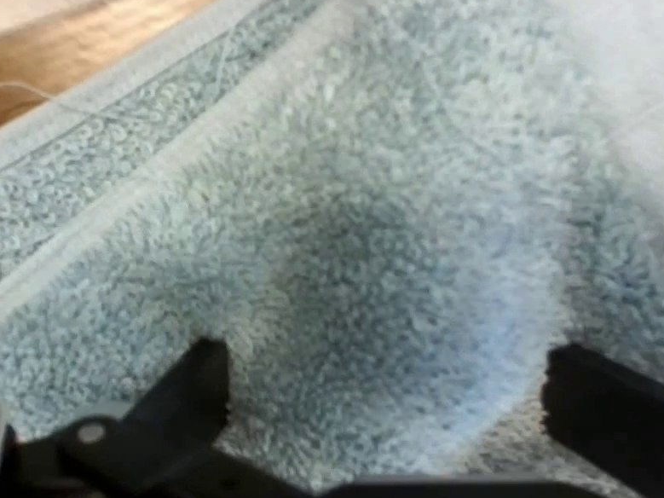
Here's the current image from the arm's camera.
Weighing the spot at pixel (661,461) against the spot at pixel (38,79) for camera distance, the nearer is the spot at pixel (661,461).
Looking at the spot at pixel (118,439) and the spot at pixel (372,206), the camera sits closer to the spot at pixel (118,439).
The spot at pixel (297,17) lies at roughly 142 millimetres from the camera.
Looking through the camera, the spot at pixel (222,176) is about 142 millimetres away.
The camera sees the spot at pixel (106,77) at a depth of 140 millimetres.
